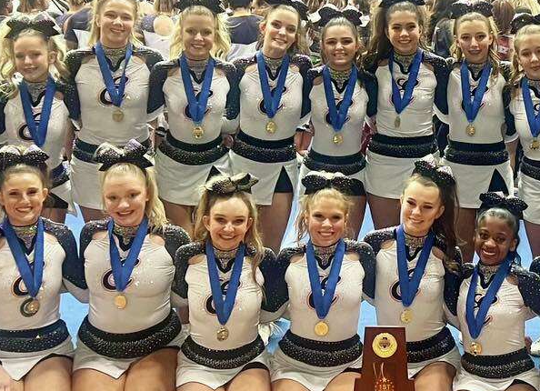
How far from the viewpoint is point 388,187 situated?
168 inches

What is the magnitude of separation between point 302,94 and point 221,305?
43.3 inches

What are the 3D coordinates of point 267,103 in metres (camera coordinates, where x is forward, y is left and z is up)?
(4.27, 0.00, 0.37)

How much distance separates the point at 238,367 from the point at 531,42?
66.0 inches

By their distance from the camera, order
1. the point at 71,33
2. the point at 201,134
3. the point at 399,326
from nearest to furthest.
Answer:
the point at 399,326 → the point at 201,134 → the point at 71,33

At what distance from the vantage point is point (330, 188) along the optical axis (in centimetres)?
359

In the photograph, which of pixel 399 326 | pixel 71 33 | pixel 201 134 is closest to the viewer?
pixel 399 326

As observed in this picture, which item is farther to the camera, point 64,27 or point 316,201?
point 64,27

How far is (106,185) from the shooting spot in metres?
3.66

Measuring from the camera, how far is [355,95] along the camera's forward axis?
4.20m

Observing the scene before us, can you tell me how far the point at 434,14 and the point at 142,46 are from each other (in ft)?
9.34

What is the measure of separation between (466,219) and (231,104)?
1.08 meters

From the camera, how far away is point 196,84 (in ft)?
14.1

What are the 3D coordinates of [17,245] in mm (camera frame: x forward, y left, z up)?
(3716, 862, -174)

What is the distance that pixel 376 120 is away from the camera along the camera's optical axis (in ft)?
13.9

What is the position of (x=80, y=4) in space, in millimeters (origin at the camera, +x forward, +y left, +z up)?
(7370, 1279, 1306)

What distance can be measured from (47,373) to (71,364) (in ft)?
0.39

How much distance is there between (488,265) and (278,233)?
1.24 meters

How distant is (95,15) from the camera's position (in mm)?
4318

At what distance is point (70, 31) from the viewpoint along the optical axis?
6.67 meters

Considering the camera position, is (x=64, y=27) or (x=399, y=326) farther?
(x=64, y=27)

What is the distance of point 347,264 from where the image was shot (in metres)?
3.59

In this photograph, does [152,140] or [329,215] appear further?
[152,140]
